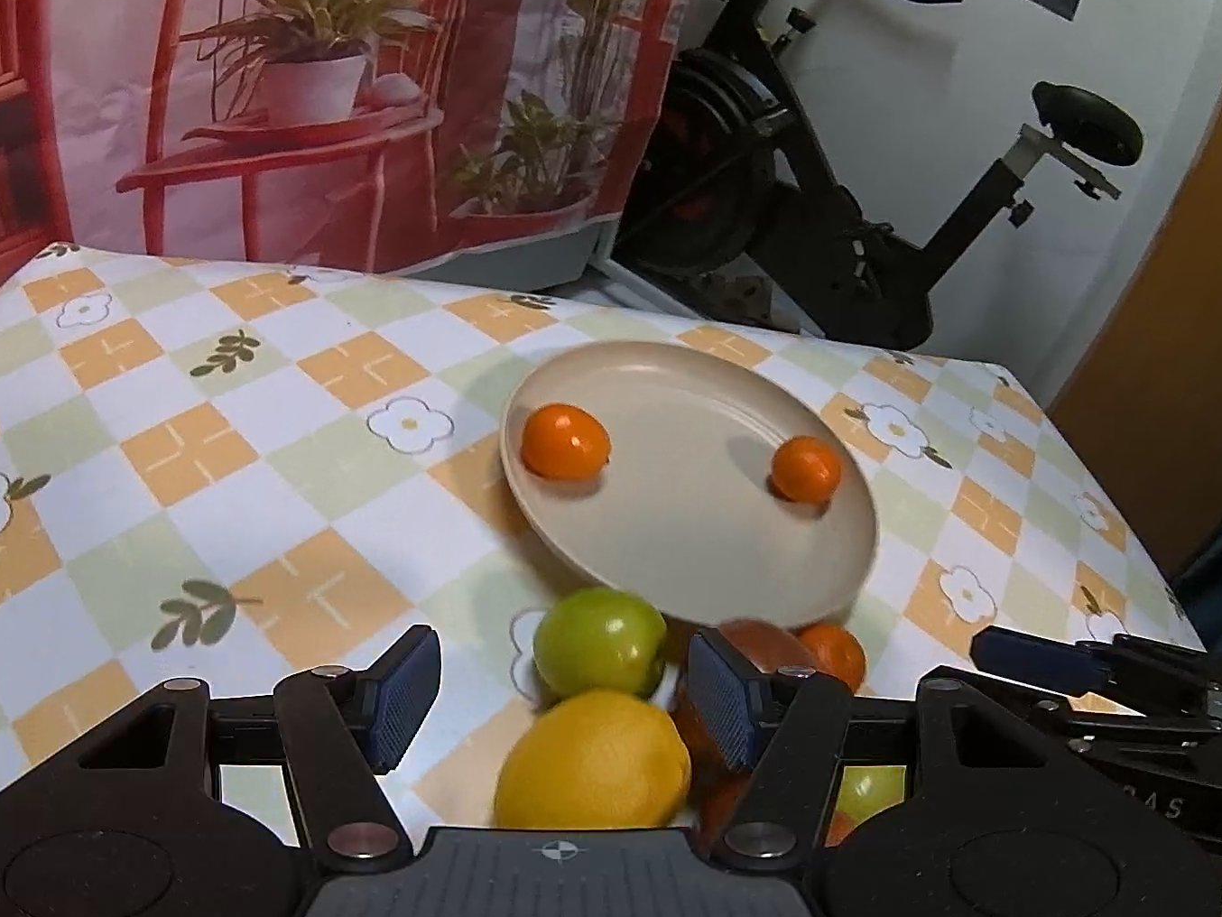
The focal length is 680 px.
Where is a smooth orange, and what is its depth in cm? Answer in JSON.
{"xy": [562, 444], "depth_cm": 30.5}
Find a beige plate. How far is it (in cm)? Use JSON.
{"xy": [682, 525], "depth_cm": 32.0}
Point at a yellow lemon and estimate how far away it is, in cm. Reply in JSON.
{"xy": [602, 762], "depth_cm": 18.1}
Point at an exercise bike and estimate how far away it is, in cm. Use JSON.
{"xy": [708, 203], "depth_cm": 126.0}
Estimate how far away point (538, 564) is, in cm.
29.2
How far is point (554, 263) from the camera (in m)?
1.291
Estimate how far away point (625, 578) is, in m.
0.290
